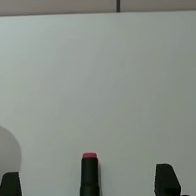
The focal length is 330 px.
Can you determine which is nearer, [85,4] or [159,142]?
[159,142]

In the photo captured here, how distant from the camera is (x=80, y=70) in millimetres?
366

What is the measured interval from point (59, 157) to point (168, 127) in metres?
0.106

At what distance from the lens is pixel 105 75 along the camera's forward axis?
0.359 meters

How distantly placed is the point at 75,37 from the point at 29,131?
0.471ft

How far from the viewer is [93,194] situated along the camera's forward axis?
0.257 meters

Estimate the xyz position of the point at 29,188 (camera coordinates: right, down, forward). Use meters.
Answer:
(-0.058, 0.076, 0.279)

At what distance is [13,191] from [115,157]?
14.6 cm

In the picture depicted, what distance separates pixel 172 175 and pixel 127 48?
0.780 feet

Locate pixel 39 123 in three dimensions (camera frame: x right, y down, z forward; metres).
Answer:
(-0.057, 0.025, 0.320)

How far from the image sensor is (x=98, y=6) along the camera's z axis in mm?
427

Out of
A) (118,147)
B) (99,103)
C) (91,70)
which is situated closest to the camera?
(118,147)

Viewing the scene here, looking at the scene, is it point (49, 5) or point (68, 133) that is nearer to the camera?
point (68, 133)

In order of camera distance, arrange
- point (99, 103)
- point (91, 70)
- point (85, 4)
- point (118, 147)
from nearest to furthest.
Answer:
point (118, 147) < point (99, 103) < point (91, 70) < point (85, 4)

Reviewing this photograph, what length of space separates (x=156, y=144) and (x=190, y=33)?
167mm

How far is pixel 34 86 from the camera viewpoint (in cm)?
35.2

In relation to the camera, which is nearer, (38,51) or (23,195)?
(23,195)

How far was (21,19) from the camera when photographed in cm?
43.3

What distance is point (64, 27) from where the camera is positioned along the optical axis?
417mm

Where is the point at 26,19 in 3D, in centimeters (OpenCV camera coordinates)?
(-9.6, -10.5, 43.3)

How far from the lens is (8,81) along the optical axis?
35.8 centimetres

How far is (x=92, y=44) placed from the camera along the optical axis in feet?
1.290

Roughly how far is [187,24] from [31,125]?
0.759ft
